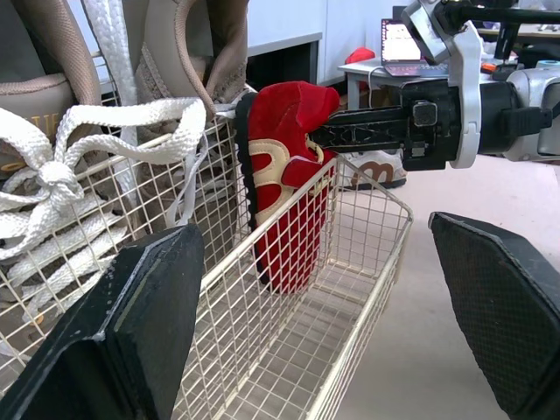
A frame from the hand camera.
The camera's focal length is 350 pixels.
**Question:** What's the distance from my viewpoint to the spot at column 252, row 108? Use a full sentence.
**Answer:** Measured from the camera, the spot at column 252, row 108 is 23.7 cm away.

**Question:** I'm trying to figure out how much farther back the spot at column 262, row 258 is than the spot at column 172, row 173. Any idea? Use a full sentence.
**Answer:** Taking the spot at column 172, row 173 as the reference, the spot at column 262, row 258 is farther away by 4.0 cm.

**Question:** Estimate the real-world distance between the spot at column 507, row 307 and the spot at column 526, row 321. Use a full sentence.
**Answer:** The real-world distance between the spot at column 507, row 307 and the spot at column 526, row 321 is approximately 0.5 cm.

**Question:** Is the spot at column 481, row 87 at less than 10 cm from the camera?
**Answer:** No

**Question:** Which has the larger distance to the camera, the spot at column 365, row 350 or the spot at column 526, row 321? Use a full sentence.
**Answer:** For the spot at column 365, row 350 versus the spot at column 526, row 321, the deeper object is the spot at column 365, row 350.

